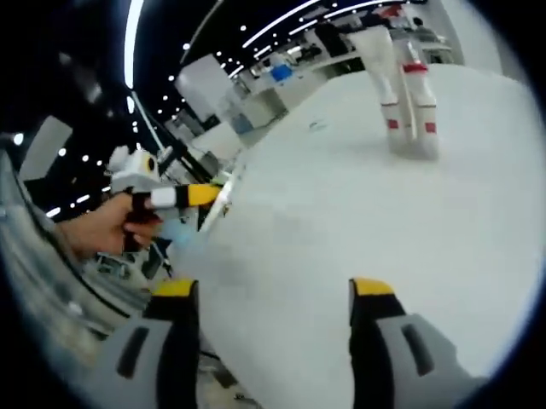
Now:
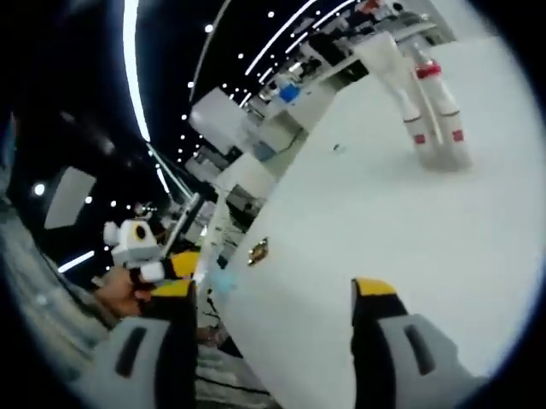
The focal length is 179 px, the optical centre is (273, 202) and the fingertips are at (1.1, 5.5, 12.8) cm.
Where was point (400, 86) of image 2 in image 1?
[385, 75]
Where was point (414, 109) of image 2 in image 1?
[392, 96]
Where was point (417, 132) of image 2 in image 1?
[391, 117]
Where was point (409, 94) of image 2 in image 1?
[391, 84]
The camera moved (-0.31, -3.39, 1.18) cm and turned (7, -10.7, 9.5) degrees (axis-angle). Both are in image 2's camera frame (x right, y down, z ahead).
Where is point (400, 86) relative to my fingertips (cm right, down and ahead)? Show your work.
In image 1: (385, 75)
Lens distortion: too large to triangulate
Depth ≈ 14.1 cm
Right of the camera ≈ 15.4 cm
Down from the camera ≈ -14.2 cm
From the fingertips = (right, down, depth) − fingertips = (15.4, -14.2, 14.1) − (1.1, 5.5, 12.8) = (14.3, -19.7, 1.3) cm
Between the fingers? no
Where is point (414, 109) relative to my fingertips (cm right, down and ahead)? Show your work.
In image 1: (392, 96)
Lens distortion: too large to triangulate
Depth ≈ 13.8 cm
Right of the camera ≈ 16.3 cm
Down from the camera ≈ -10.8 cm
From the fingertips = (right, down, depth) − fingertips = (16.3, -10.8, 13.8) − (1.1, 5.5, 12.8) = (15.2, -16.3, 1.0) cm
Between the fingers? no
